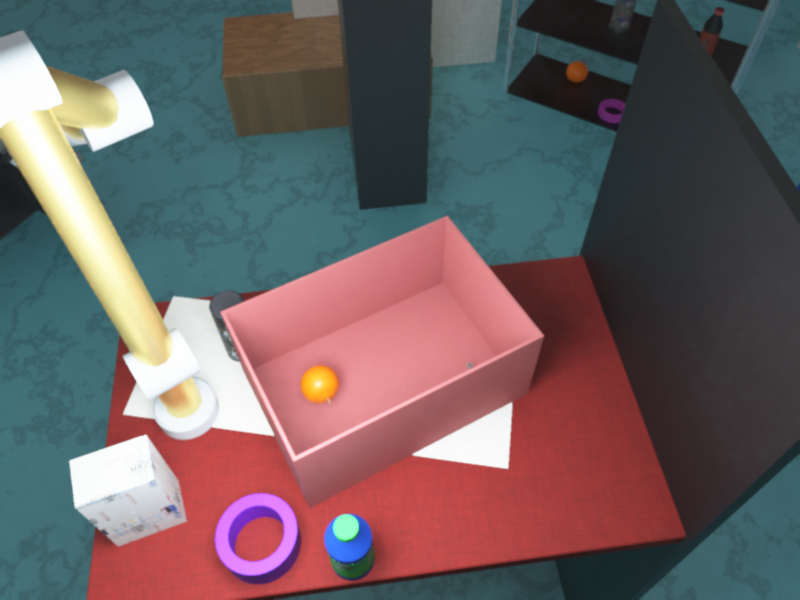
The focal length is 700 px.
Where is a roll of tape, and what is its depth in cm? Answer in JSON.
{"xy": [245, 516], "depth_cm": 97.7}
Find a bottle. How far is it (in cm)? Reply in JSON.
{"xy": [350, 547], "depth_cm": 86.8}
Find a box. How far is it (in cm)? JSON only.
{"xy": [127, 491], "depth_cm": 87.0}
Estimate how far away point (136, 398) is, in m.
1.116
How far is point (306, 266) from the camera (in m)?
2.295
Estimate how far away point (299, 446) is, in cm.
106.1
